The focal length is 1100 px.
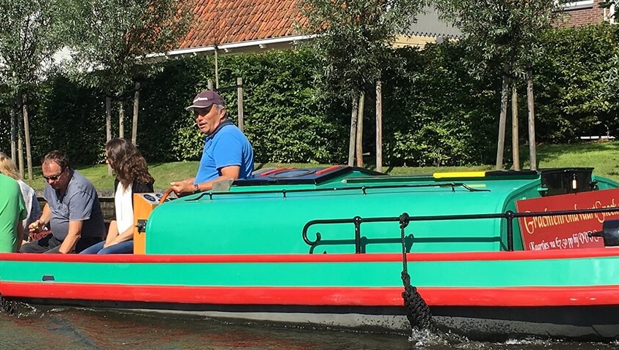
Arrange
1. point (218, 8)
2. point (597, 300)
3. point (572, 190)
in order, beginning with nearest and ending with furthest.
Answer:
point (597, 300) → point (572, 190) → point (218, 8)

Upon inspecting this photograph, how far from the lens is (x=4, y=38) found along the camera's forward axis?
2557cm

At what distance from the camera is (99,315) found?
10059 millimetres

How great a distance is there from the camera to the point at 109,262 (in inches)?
389

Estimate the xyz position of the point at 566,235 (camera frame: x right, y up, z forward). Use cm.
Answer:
(210, -49, 918)

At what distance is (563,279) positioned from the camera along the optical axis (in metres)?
8.05

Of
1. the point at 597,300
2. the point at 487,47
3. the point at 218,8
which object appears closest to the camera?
the point at 597,300

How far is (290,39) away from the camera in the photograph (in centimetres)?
2693

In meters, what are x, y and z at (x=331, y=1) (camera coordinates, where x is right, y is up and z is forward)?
(0.40, 3.27, 20.77)

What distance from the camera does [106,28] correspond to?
2400cm

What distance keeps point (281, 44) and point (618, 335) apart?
1986cm

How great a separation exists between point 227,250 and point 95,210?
2.23m

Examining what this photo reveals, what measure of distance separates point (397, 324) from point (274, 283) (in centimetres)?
105

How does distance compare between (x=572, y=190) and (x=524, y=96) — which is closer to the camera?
(x=572, y=190)

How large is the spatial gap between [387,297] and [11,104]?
20.1 m

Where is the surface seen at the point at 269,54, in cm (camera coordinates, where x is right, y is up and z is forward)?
(-92, 278, 2532)

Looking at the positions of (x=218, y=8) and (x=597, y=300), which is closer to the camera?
(x=597, y=300)

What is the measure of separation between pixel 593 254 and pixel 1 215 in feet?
19.1

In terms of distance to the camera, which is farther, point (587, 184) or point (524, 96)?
point (524, 96)

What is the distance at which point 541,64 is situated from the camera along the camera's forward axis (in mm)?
22753

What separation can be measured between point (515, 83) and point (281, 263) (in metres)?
11.9

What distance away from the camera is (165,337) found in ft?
29.8

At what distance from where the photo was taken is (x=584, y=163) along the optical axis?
20.6 metres
